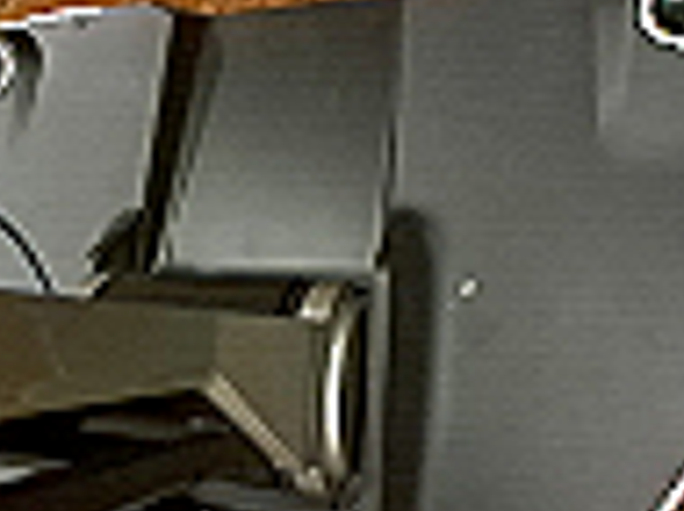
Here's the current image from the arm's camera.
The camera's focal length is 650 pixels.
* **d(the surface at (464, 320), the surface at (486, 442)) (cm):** 7.3
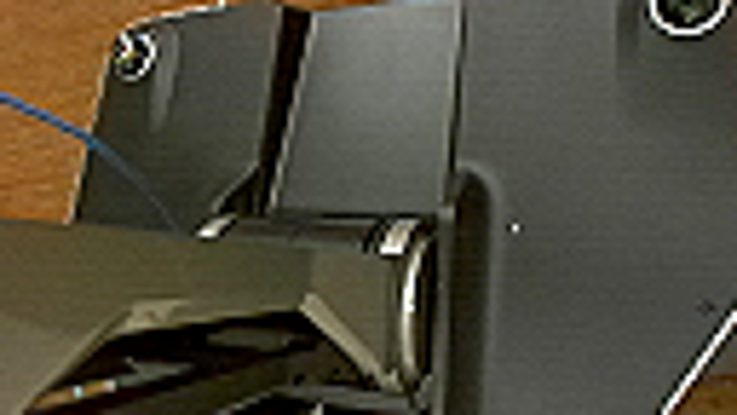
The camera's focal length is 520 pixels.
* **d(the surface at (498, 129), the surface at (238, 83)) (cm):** 26.8
